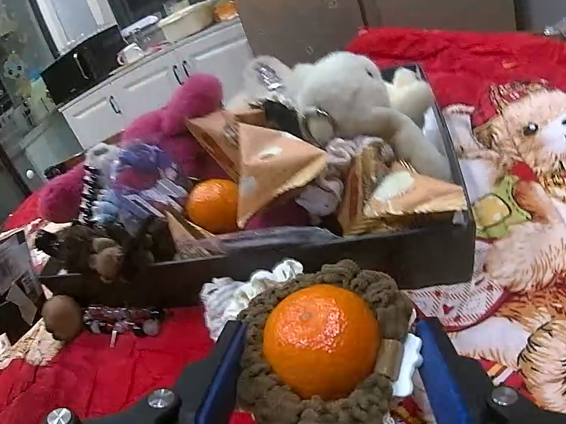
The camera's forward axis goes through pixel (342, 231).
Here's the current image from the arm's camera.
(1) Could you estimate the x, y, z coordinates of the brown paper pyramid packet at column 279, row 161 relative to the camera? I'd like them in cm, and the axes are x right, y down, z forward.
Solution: [-2.6, -3.3, 17.2]
